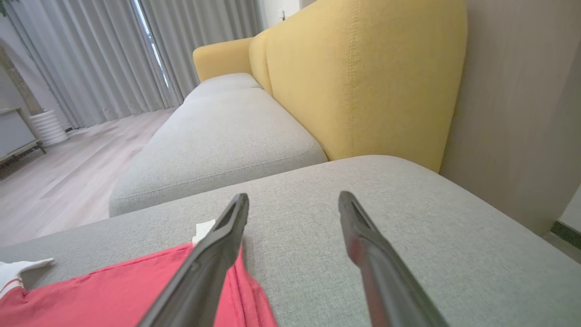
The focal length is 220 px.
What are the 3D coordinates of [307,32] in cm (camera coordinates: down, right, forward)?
(-40.7, 4.5, 59.9)

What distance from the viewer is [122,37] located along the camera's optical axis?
8.984ft

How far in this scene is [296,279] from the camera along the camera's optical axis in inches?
8.40

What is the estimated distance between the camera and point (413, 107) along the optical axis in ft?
1.651

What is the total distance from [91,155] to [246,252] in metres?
2.376

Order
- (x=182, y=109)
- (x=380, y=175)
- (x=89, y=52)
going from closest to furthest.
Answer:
(x=380, y=175) → (x=182, y=109) → (x=89, y=52)

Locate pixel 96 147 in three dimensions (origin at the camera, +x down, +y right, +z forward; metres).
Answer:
(-0.336, -1.872, 2.089)

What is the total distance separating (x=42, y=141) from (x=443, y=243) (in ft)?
11.929

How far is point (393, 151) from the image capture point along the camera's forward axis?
21.64 inches

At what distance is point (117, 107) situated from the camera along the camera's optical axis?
307.5 centimetres

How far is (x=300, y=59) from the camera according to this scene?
2.289ft

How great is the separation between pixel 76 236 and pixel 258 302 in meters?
0.330

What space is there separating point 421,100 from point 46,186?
223.6 centimetres

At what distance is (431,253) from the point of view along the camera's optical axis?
0.732 ft

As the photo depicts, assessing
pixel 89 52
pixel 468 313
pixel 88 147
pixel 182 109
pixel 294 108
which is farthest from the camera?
pixel 89 52

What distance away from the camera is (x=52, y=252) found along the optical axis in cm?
30.2

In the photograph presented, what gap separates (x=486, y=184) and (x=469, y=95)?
0.218m

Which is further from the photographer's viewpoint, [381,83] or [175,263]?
[381,83]

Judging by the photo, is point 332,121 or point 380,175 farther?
point 332,121

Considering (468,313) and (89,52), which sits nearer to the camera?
(468,313)

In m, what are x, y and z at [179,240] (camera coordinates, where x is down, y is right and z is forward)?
(0.073, -0.142, 0.281)

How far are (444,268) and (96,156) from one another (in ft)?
8.028

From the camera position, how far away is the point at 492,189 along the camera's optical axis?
20.46 inches
